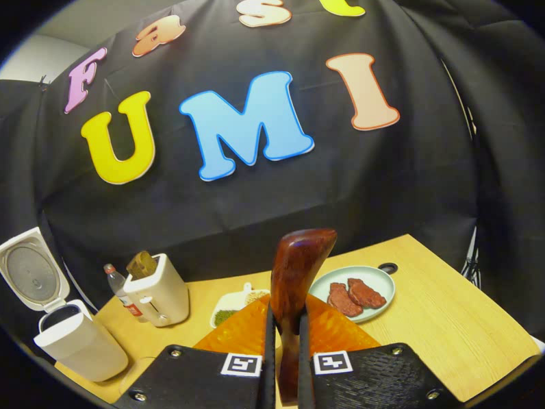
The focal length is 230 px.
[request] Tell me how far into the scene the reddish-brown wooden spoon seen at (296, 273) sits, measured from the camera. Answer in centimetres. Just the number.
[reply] 9.6
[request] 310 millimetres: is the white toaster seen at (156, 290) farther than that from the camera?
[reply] yep
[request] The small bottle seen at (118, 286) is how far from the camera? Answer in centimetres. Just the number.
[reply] 45.7
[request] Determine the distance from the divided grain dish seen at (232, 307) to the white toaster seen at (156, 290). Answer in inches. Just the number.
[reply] 8.0
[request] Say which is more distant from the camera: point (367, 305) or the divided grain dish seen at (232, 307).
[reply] divided grain dish seen at (232, 307)
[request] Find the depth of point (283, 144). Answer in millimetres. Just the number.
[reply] 594
